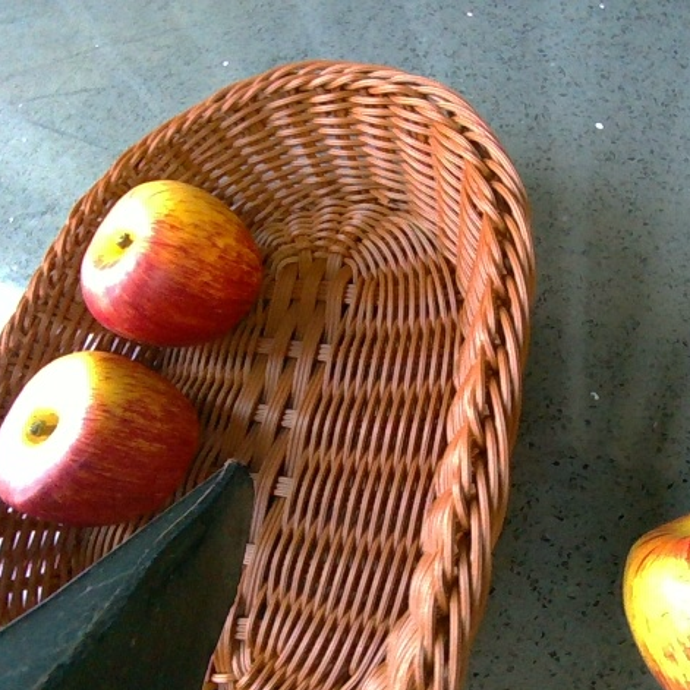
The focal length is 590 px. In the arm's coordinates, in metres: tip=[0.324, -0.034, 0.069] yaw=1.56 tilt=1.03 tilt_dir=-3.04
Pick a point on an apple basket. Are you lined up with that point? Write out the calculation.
Apple basket: pixel (366, 396)
Going straight down, the gripper lands at: (518, 589)
Offset right in the image: about -0.061 m
Offset up in the image: about 0.078 m
Image right, in the arm's axes = (cos(yaw), sin(yaw)) = (cos(1.56), sin(1.56)) = (0.011, 1.000)
Image up, in the arm's axes = (-sin(yaw), cos(yaw)) = (-1.000, 0.011)
Move = offset right * image right + offset up * image up = -0.061 * (0.011, 1.000) + 0.078 * (-1.000, 0.011) = (-0.079, -0.060) m
New position = tip + move = (0.324, -0.034) + (-0.079, -0.060) = (0.245, -0.094) m
Length of the move = sqrt((-0.079)^2 + (-0.060)^2) = 0.099 m
Lined up (within 0.02 m)? 0.099 >= 0.02, so no
